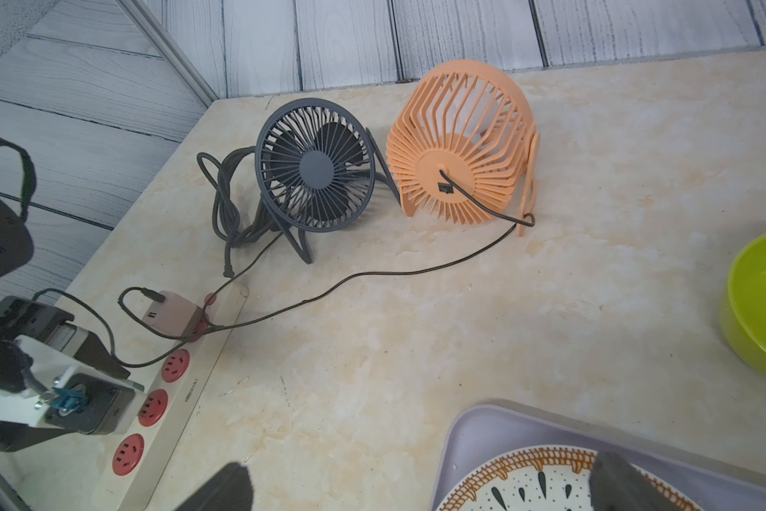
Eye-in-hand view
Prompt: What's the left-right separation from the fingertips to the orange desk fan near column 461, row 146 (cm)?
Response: 5.0 cm to the right

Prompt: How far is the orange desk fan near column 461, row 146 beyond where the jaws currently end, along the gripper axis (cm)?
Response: 25.7 cm

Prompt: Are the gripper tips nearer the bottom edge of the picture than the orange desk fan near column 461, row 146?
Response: yes

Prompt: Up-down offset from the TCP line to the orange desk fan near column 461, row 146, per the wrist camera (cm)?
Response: 6.4 cm up

